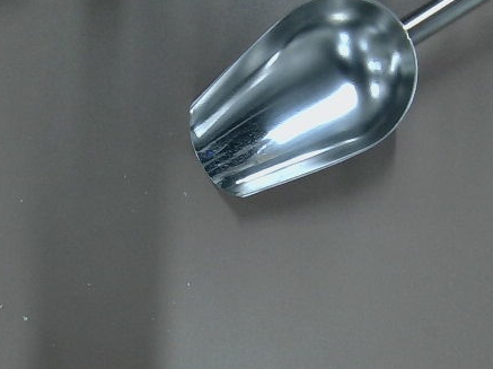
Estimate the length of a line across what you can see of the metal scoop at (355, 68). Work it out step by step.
Real span ~ 9.5 cm
Endpoints: (298, 7), (402, 118)
Apparent span = sqrt((402 - 298)**2 + (118 - 7)**2) = 152 px
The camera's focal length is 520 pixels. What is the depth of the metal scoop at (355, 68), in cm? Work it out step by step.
Depth = focal length * real span / apparent span = 520 * 9.5 / 152 = 32.5 cm
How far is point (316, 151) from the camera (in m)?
0.34
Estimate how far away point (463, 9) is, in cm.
31.2
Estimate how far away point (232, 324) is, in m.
0.37
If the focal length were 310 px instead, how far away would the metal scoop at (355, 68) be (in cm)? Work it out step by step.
Depth = focal length * real span / apparent span = 310 * 9.5 / 152 = 19.4 cm
